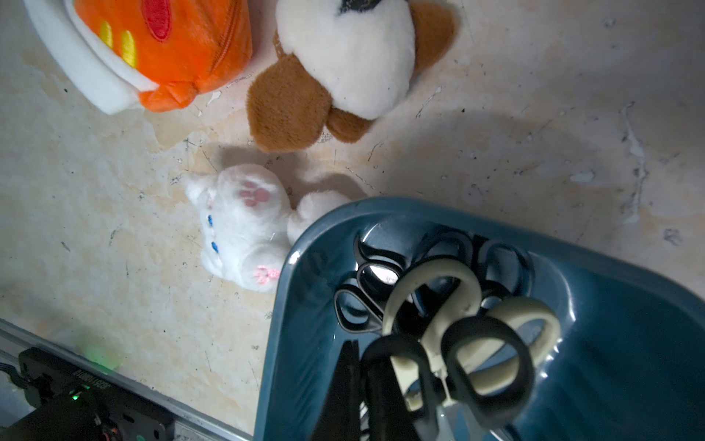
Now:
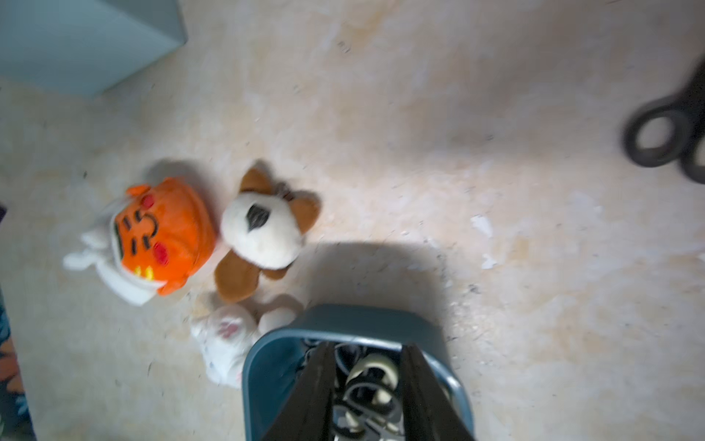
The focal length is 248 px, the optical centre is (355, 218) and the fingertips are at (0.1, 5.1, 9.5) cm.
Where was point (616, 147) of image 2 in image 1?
out of view
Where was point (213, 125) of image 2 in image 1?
out of view
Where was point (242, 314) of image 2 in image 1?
[276, 182]
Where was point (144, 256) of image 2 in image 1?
[123, 4]
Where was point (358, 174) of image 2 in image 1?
out of view
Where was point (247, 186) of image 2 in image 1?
out of view
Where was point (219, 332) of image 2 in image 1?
[240, 193]
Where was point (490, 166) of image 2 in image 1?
out of view
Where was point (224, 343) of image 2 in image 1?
[246, 213]
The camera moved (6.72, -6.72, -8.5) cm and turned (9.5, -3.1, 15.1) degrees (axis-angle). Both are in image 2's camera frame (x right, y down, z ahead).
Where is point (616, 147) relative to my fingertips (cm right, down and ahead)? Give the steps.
In image 1: out of view, so can't triangulate
Depth by eye ≈ 16.9 cm
Right of the camera ≈ 17.9 cm
Down from the camera ≈ -4.5 cm
From the fingertips = (right, down, depth) − fingertips = (17.9, -4.5, 16.9) − (0.1, 5.1, 9.5) = (17.8, -9.6, 7.4) cm
If I closed now, would that point be between the fingertips? no
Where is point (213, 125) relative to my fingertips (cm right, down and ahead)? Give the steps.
In image 1: out of view, so can't triangulate
Depth by eye ≈ 24.0 cm
Right of the camera ≈ -13.8 cm
Down from the camera ≈ -8.3 cm
From the fingertips = (right, down, depth) − fingertips = (-13.8, -8.3, 24.0) − (0.1, 5.1, 9.5) = (-13.9, -13.4, 14.5) cm
If I closed now, would that point be between the fingertips? no
